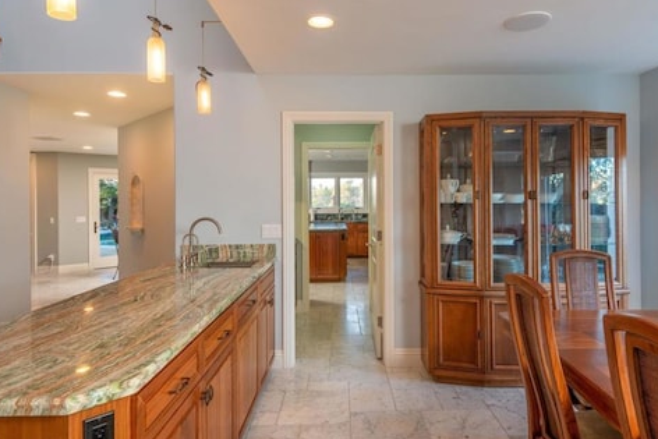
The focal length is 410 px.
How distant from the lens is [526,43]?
8.50 feet

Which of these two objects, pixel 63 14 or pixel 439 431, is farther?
pixel 439 431

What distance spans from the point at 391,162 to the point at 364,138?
1690mm

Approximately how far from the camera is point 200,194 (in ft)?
10.9

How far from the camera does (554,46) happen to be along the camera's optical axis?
2.63 meters

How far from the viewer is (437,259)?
3.06 metres

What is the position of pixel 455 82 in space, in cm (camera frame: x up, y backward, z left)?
(111, -327, -103)

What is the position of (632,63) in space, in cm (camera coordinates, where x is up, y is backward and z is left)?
(116, -294, -226)

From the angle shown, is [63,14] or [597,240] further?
[597,240]

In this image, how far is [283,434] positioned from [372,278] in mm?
1848

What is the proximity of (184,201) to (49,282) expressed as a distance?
5.58 metres

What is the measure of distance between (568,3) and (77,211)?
29.6 feet

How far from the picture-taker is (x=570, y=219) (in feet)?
9.67

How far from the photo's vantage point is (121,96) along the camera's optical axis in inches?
158

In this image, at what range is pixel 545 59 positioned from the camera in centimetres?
286

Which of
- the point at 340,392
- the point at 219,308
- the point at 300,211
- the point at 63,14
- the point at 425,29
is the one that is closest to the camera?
the point at 63,14

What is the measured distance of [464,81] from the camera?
10.7 ft

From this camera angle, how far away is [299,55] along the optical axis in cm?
281

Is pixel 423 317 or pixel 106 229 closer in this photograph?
pixel 423 317

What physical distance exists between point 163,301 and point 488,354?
2258mm

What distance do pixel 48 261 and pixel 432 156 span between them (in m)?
8.26

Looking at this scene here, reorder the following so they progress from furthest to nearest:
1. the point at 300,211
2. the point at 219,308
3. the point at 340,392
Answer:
the point at 300,211
the point at 340,392
the point at 219,308

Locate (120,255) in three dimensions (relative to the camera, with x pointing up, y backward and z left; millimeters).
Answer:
(-478, -5592, 2787)
